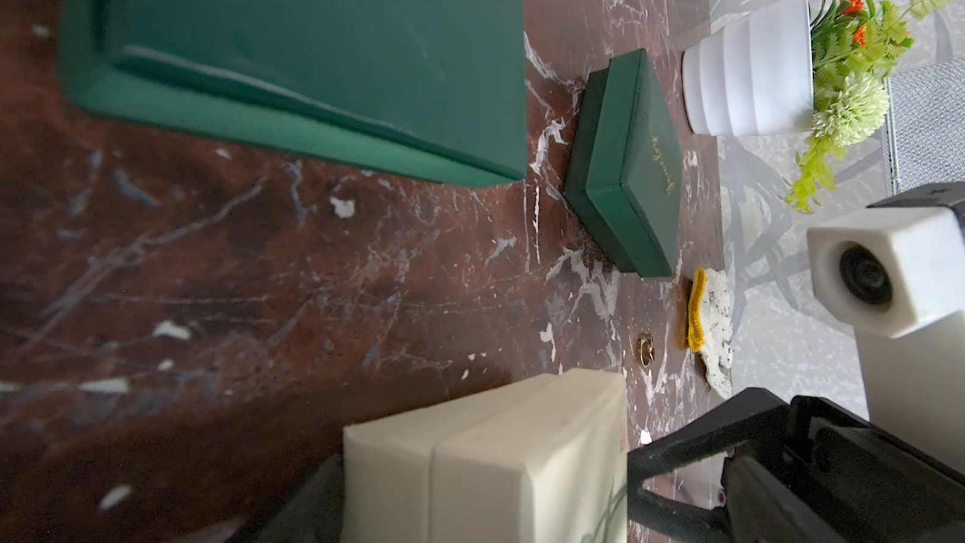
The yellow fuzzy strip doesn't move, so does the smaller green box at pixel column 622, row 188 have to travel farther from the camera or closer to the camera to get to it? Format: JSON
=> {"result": "farther"}
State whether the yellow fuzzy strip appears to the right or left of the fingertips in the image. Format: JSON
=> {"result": "right"}
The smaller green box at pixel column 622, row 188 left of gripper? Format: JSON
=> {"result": false}
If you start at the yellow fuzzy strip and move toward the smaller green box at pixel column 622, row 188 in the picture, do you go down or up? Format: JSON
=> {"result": "up"}
